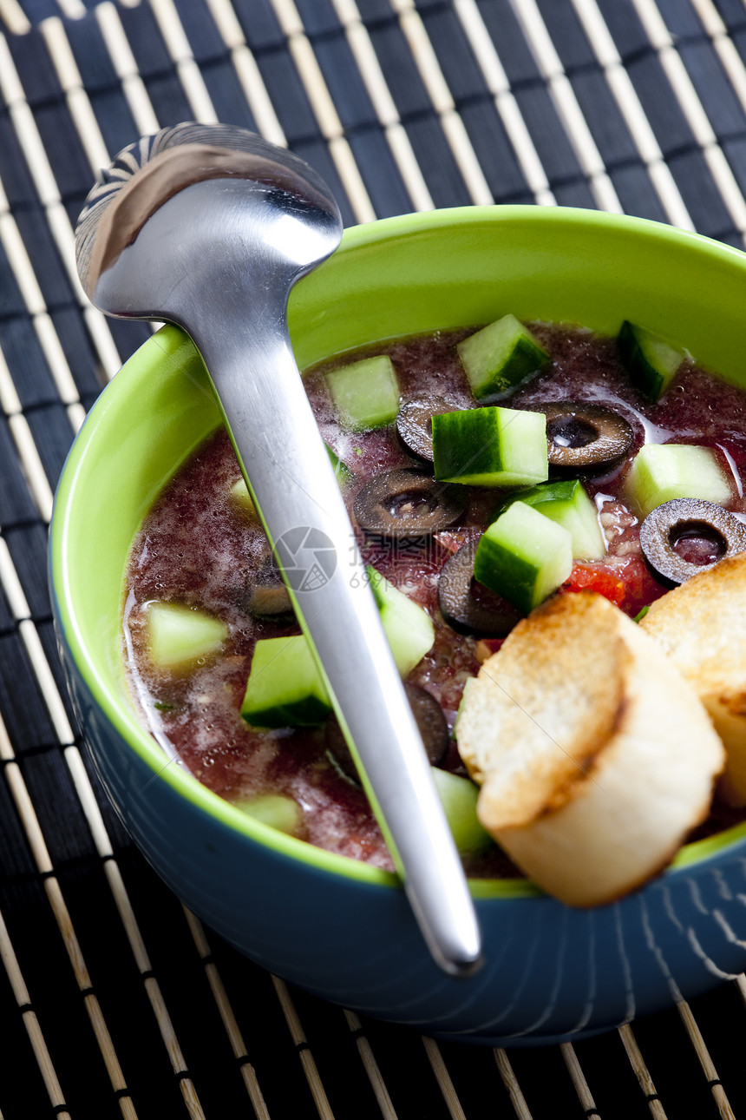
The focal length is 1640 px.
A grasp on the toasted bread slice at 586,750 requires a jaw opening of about 4 centimetres.
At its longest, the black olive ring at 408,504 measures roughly 2 centimetres.
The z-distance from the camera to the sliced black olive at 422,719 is 27 centimetres.
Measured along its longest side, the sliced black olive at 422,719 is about 2 centimetres.
